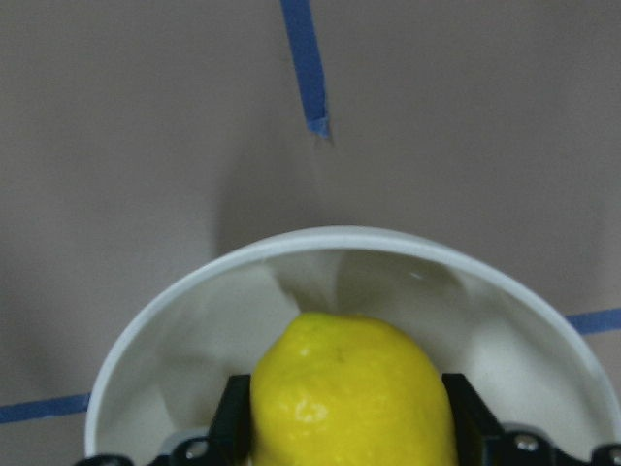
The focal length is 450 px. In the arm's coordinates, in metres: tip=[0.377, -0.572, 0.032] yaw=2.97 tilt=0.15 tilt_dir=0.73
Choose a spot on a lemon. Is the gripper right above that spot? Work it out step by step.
Lemon: pixel (349, 388)
Spot straight below the gripper: (345, 395)
Offset right in the picture ≈ 0.001 m
Offset up in the picture ≈ 0.018 m
Picture right, in the arm's axes = (cos(yaw), sin(yaw)) = (cos(2.97), sin(2.97)) = (-0.985, 0.171)
Picture up, in the arm's axes = (-sin(yaw), cos(yaw)) = (-0.171, -0.985)
Move = offset right × picture right + offset up × picture up = 0.001 × (-0.985, 0.171) + 0.018 × (-0.171, -0.985) = (-0.004, -0.018) m
New position = tip + move = (0.377, -0.572) + (-0.004, -0.018) = (0.373, -0.590) m
Distance to move = √((-0.004)² + (-0.018)²) = 0.018 m
Lined up (within 0.02 m)? 0.018 < 0.02, so yes
